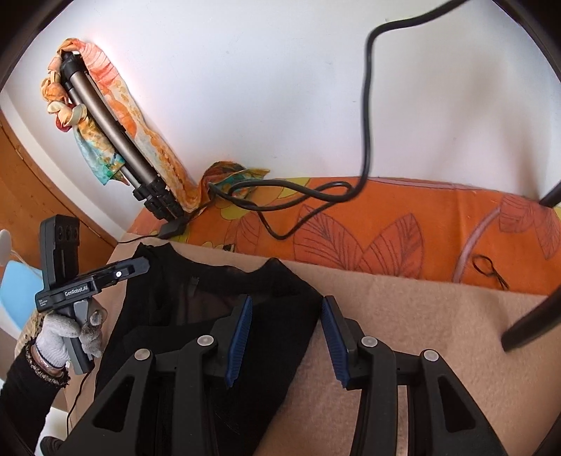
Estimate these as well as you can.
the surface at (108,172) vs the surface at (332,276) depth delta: 71 millimeters.
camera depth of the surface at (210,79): 134 millimeters.
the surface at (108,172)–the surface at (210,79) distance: 191 millimeters.
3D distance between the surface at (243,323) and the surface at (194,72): 196 millimeters.
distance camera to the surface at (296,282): 140 millimeters.
